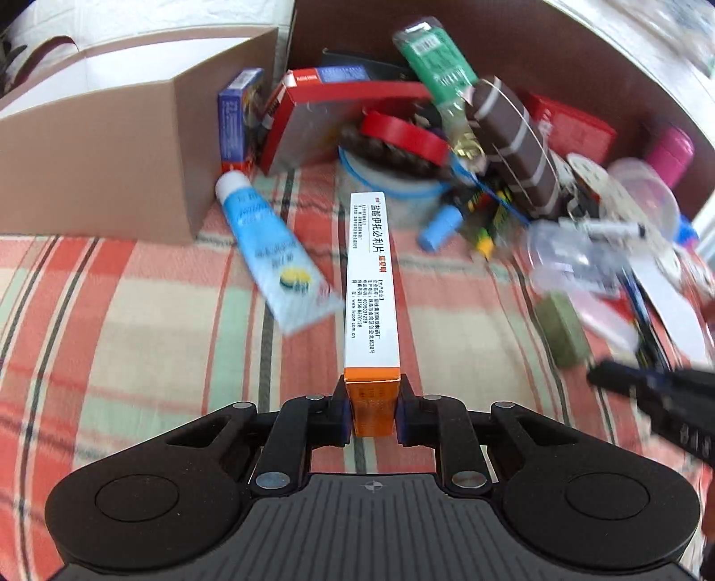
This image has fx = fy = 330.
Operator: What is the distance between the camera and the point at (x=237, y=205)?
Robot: 0.22 m
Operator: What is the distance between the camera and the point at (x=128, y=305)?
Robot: 0.18 m
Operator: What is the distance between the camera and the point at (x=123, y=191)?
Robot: 0.17 m
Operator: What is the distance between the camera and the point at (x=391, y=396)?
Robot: 0.11 m
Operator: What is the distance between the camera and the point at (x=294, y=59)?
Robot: 0.31 m
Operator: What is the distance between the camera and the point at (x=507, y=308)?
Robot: 0.25 m
